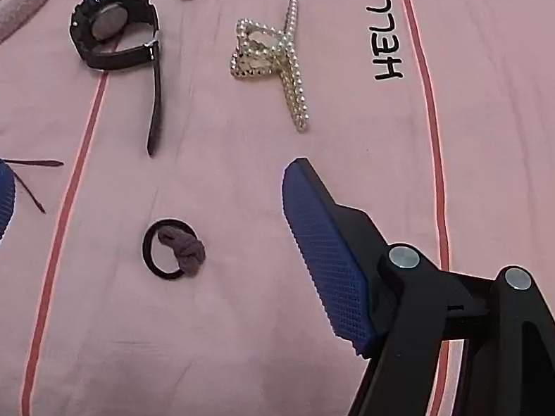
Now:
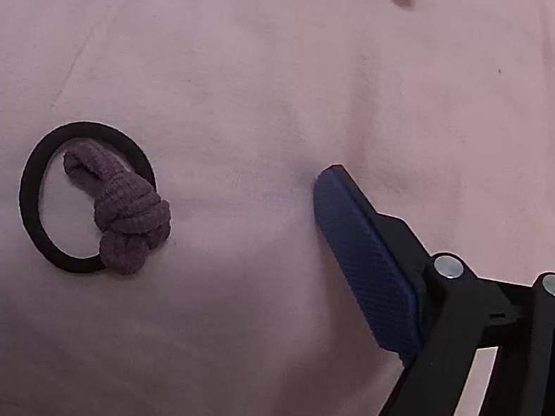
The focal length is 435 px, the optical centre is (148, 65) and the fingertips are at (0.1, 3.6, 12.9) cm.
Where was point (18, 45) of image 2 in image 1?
[129, 192]
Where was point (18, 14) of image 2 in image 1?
[126, 179]
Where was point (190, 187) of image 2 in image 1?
[211, 236]
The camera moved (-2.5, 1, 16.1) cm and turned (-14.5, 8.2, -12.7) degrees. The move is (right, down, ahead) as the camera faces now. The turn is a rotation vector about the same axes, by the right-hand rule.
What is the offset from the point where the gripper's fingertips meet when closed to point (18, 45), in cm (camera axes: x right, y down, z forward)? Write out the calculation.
Match in image 1: (129, 192)
Lens distortion: small
Corrected for the turn = (129, 192) rotated by (14.5, -8.2, 12.7) degrees = (53, 67)
Disparity in x = 53 - 18 = 35 px
Pixels from centre = 53 - 148 = -95 px
Depth = (focal length * move right - pixels from centre * move ahead) / disparity = (435 * (-2.5) - (-95) * 16.1) / 35 = (-1087.5 - (-1529.5)) / 35 = 442 / 35 = 12.6 cm
Right of the camera = (x - centre x) * depth / focal length = (18 - 148) * 12.6 / 435 = -3.8 cm
Down from the camera = (y - centre y) * depth / focal length = (45 - 65) * 12.6 / 435 = -0.6 cm
From the fingertips = (right, down, depth) - fingertips = (-3.8, -0.6, 12.6) - (0.1, 3.6, 12.9) = (-3.9, -4.2, -0.3) cm
If I closed now, would that point be between the fingertips? no
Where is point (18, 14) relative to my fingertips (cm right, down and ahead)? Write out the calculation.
Match in image 1: (126, 179)
Lens distortion: too large to triangulate
Depth by eye: about 12.1 cm
Right of the camera: about -3.8 cm
Down from the camera: about -1.5 cm
From the fingertips = (right, down, depth) - fingertips = (-3.8, -1.5, 12.1) - (0.1, 3.6, 12.9) = (-3.9, -5.1, -0.8) cm
If I closed now, would that point be between the fingertips? no
